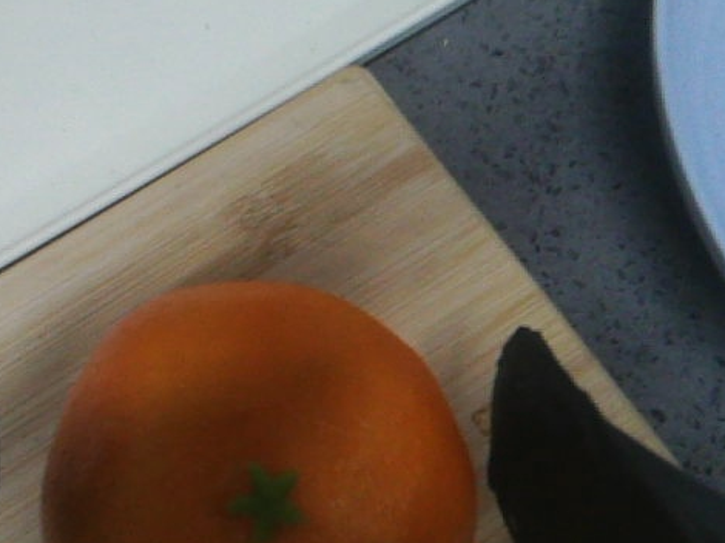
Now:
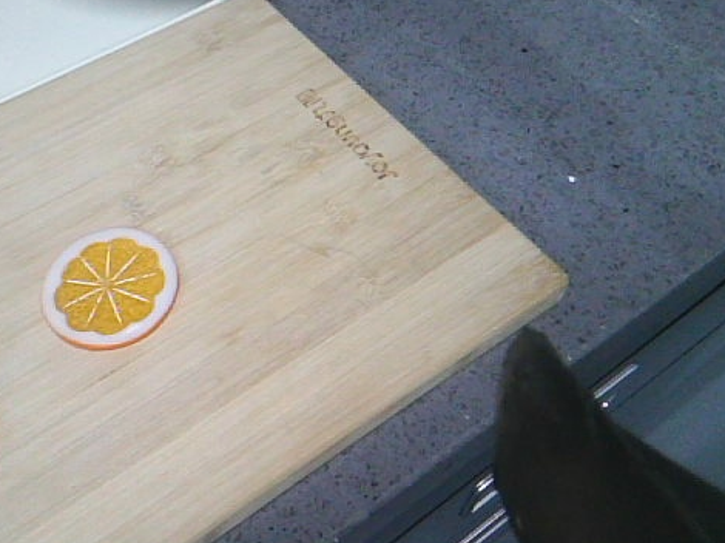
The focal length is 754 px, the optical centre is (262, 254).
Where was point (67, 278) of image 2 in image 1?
out of view
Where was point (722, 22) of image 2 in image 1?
out of view
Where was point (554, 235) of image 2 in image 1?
out of view
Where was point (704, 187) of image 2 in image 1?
out of view
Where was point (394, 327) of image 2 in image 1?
out of view
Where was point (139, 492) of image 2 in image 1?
out of view
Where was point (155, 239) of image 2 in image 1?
out of view
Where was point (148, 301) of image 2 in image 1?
out of view
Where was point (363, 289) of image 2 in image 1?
out of view
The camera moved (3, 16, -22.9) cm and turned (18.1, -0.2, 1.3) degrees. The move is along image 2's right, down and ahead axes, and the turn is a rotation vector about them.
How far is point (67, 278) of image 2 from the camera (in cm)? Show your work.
Match in image 1: out of view, so can't triangulate
Estimated depth ≈ 32.2 cm
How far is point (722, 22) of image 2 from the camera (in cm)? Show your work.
Match in image 1: out of view, so can't triangulate
Estimated depth ≈ 39.0 cm
